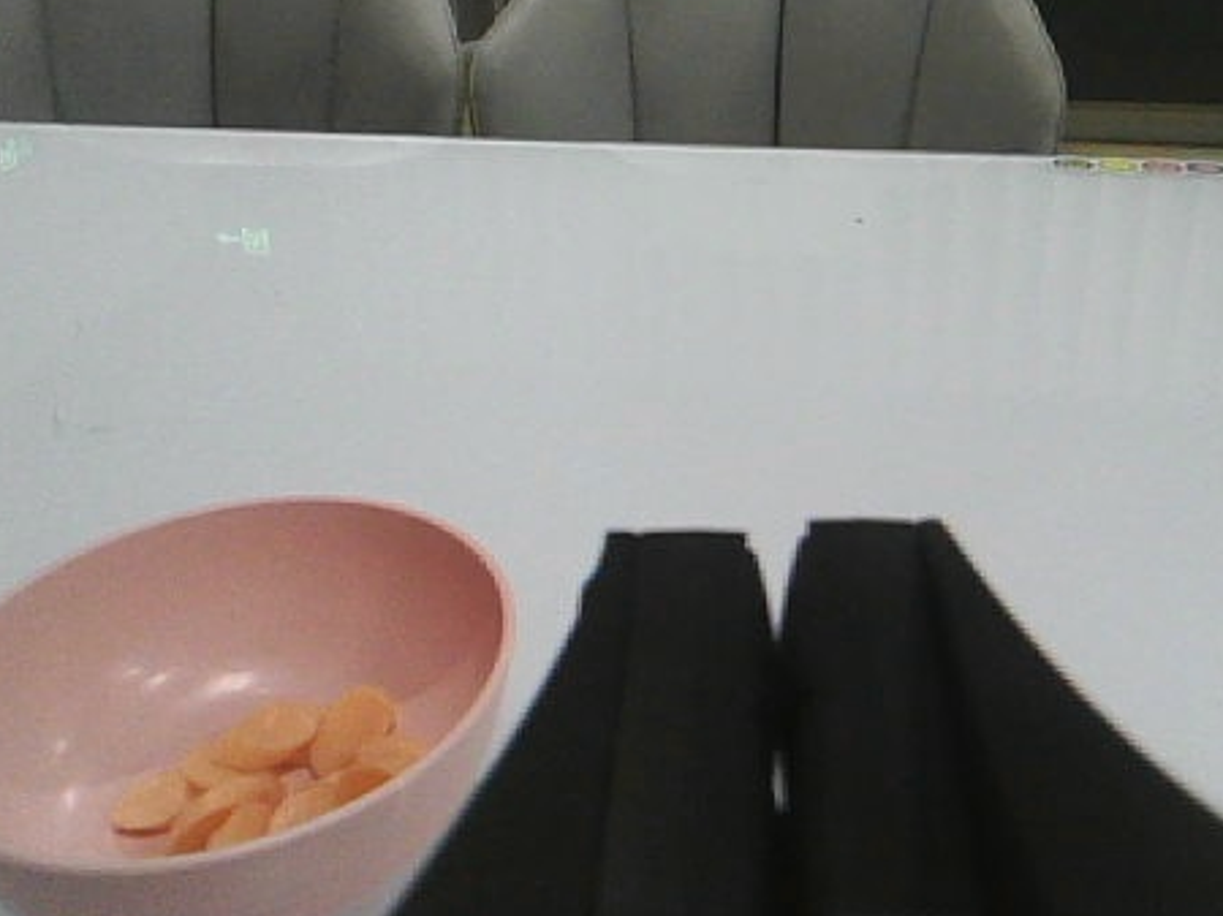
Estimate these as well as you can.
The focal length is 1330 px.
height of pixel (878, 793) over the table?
20.9 cm
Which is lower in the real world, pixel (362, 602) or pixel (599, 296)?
Pixel (599, 296)
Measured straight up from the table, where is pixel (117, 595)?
6.4 cm
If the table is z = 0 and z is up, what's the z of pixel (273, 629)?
3.3 cm
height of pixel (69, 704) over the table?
4.6 cm
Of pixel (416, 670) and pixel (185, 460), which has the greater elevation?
Pixel (416, 670)
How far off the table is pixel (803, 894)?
20.8 cm
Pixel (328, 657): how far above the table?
2.4 cm
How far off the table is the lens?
26.9 cm
